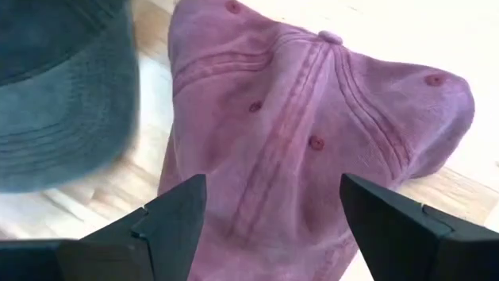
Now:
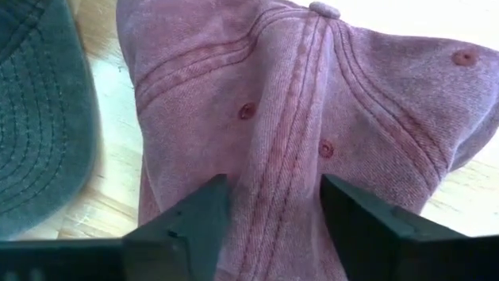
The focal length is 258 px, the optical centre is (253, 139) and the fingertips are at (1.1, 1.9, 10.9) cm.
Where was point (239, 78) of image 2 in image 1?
[254, 82]
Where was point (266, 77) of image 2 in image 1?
[274, 80]
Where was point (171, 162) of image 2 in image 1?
[192, 135]
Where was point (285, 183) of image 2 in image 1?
[277, 158]
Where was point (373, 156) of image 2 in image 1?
[354, 150]
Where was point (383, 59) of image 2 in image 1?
[374, 79]
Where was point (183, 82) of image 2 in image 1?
[209, 76]
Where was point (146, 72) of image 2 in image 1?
[184, 65]
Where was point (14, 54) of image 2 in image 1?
[88, 46]
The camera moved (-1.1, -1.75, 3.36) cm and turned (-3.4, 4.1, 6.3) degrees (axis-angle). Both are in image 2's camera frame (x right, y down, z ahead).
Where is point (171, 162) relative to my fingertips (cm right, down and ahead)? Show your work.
In image 1: (192, 135)
Lens distortion: small
With the camera's turn undone = (192, 135) rotated by (3.4, -4.1, -6.3) degrees = (171, 127)
Disparity in y = 127 - 162 = -35 px
Pixels from centre = 127 - 139 = -12 px
Depth = (focal length × move down - pixels from centre × move ahead) / disparity = (258 × (-1.75) - (-12) × 3.36) / (-35) = (-451.5 - (-40.32)) / (-35) = -411.18 / (-35) = 11.7 cm
Right of the camera = (x - centre x) × depth / focal length = (171 - 253) × 11.7 / 258 = -3.7 cm
Down from the camera = (y - centre y) × depth / focal length = (162 - 139) × 11.7 / 258 = 1.0 cm
Offset = (right, down, depth) - fingertips = (-3.7, 1.0, 11.7) - (1.1, 1.9, 10.9) = (-4.8, -0.9, 0.8) cm
Between the fingers? maybe
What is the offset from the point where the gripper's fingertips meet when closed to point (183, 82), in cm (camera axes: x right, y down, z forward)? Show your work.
In image 1: (209, 76)
Lens distortion: small
With the camera's turn undone = (209, 76) rotated by (3.4, -4.1, -6.3) degrees = (181, 65)
Disparity in y = 65 - 82 = -17 px
Pixels from centre = 65 - 139 = -74 px
Depth = (focal length × move down - pixels from centre × move ahead) / disparity = (258 × (-1.75) - (-74) × 3.36) / (-17) = (-451.5 - (-248.64)) / (-17) = -202.86 / (-17) = 11.9 cm
Right of the camera = (x - centre x) × depth / focal length = (183 - 253) × 11.9 / 258 = -3.2 cm
Down from the camera = (y - centre y) × depth / focal length = (82 - 139) × 11.9 / 258 = -2.6 cm
Offset = (right, down, depth) - fingertips = (-3.2, -2.6, 11.9) - (1.1, 1.9, 10.9) = (-4.3, -4.5, 1.0) cm
Between the fingers? no
